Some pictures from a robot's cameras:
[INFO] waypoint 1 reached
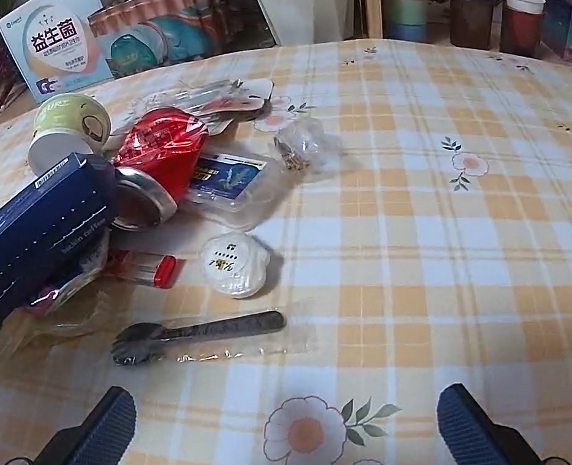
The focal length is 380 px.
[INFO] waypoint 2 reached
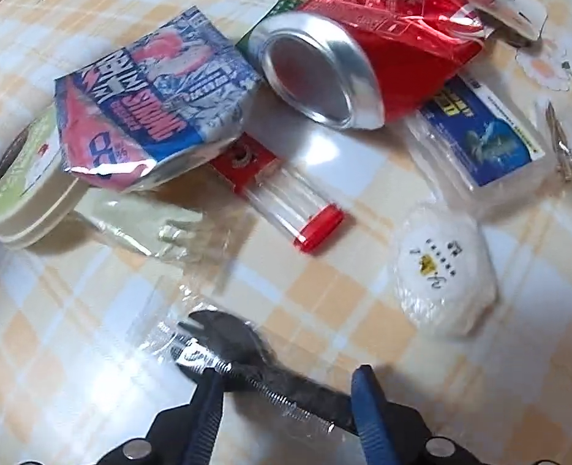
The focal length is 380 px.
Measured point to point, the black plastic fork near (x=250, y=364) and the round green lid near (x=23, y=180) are thirteen centimetres apart.
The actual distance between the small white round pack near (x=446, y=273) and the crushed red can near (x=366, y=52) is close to eight centimetres.
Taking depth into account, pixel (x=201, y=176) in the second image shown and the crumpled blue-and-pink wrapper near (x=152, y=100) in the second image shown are four centimetres apart.
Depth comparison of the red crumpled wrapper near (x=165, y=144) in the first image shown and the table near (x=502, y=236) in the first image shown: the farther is the red crumpled wrapper.
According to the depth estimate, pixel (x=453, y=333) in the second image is twelve centimetres from the camera.
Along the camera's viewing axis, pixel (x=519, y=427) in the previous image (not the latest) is fourteen centimetres out.
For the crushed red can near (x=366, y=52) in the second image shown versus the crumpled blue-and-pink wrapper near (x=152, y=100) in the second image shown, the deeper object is the crumpled blue-and-pink wrapper.
